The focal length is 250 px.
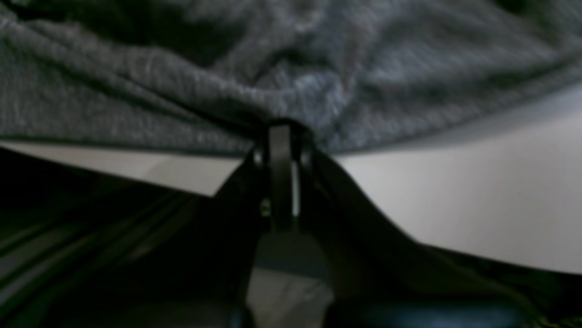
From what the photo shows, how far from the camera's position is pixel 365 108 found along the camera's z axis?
0.117 metres

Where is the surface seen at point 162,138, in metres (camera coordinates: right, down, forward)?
(-0.057, -0.011, 0.110)

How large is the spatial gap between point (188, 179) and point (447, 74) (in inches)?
5.18

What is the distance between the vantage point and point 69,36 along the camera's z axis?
104 millimetres

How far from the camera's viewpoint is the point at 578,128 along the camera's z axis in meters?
0.135

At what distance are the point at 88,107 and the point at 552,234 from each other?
0.843ft

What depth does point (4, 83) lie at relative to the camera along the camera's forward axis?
101 mm

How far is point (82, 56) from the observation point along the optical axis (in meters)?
0.104

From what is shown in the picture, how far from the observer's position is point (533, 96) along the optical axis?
0.123 meters

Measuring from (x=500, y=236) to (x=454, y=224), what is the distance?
0.102 ft

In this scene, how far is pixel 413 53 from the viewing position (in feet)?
0.387

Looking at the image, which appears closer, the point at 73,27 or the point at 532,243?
the point at 73,27

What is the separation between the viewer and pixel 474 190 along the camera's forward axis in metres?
0.136

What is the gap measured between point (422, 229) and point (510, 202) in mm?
54

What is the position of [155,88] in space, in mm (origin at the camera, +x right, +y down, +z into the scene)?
(-58, -32, 106)

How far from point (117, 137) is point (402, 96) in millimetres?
130

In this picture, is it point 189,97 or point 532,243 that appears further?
point 532,243

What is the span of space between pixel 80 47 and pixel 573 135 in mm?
251

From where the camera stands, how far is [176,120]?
110 millimetres

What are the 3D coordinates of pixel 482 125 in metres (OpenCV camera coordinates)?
(0.096, -0.020, 0.124)
